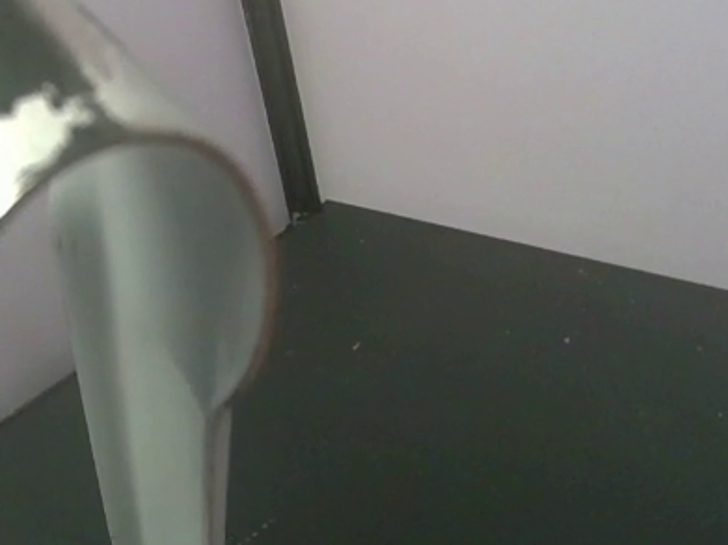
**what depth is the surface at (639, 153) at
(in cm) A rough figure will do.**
68

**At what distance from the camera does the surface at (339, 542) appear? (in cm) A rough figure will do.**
50

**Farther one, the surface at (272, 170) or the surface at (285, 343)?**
surface at (272, 170)

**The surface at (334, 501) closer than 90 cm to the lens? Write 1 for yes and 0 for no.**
1

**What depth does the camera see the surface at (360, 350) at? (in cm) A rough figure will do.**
67

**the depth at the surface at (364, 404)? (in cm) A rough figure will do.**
61

